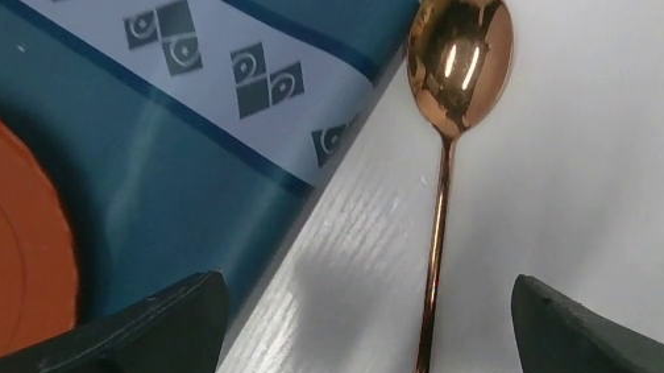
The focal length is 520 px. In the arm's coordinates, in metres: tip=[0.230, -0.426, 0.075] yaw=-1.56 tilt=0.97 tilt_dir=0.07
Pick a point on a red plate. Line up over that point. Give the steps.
Red plate: pixel (15, 253)
Where the gripper would land: (384, 278)
Gap right in the image ≈ -0.155 m
Gap up in the image ≈ 0.009 m
Image right, in the arm's axes = (cos(yaw), sin(yaw)) = (cos(-1.56), sin(-1.56)) = (0.011, -1.000)
Image up, in the arm's axes = (-sin(yaw), cos(yaw)) = (1.000, 0.011)
Move = gap right · image right + gap up · image up = -0.155 · (0.011, -1.000) + 0.009 · (1.000, 0.011) = (0.007, 0.155) m
New position = tip + move = (0.230, -0.426) + (0.007, 0.155) = (0.237, -0.271) m
Length of the move = √(0.007² + 0.155²) = 0.155 m
Lined up to begin with (within 0.02 m)? 0.155 ≥ 0.02, so no
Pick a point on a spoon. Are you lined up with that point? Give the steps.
Spoon: pixel (463, 33)
Where the gripper would land: (384, 278)
Gap right in the image ≈ 0.031 m
Gap up in the image ≈ 0.089 m
Image right, in the arm's axes = (cos(yaw), sin(yaw)) = (cos(-1.56), sin(-1.56)) = (0.011, -1.000)
Image up, in the arm's axes = (-sin(yaw), cos(yaw)) = (1.000, 0.011)
Move = gap right · image right + gap up · image up = 0.031 · (0.011, -1.000) + 0.089 · (1.000, 0.011) = (0.089, -0.030) m
New position = tip + move = (0.230, -0.426) + (0.089, -0.030) = (0.319, -0.456) m
Length of the move = √(0.089² + (-0.030)²) = 0.094 m
Lined up (within 0.02 m)? 0.094 ≥ 0.02, so no
